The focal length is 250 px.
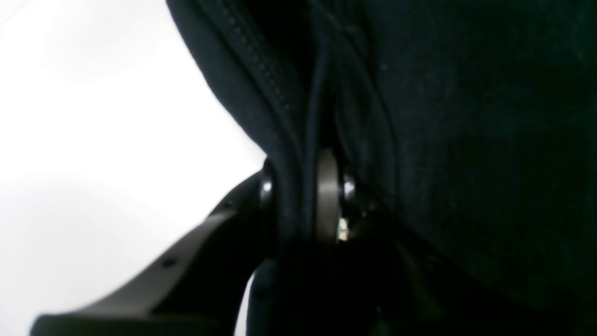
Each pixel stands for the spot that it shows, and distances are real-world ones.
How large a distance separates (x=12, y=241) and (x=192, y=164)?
170mm

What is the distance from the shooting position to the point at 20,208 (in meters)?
0.19

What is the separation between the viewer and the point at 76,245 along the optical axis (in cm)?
18.9

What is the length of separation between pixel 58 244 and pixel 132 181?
0.09m

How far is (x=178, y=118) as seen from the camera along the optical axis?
0.530ft

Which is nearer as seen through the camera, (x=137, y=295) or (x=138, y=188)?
(x=137, y=295)

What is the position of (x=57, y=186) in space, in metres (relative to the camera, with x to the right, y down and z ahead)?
(-0.182, 0.012, 0.184)

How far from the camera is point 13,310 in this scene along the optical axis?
20.3 cm

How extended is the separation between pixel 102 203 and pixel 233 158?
107mm

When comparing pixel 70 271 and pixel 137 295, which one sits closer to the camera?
pixel 137 295

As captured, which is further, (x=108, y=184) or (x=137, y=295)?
(x=108, y=184)

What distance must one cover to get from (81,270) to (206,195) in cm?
12.5

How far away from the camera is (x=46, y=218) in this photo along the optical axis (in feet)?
0.62

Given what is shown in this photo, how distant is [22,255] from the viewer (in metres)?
0.20

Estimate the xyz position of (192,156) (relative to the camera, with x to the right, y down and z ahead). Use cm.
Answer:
(-7.2, -0.9, 16.5)

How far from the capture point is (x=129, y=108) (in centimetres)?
16.7

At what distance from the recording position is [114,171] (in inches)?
6.96

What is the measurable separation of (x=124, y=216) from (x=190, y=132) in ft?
0.27

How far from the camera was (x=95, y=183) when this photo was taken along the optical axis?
0.590ft

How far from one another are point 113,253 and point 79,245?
0.03m

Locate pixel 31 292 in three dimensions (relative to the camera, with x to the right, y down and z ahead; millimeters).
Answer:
(-220, 98, 199)
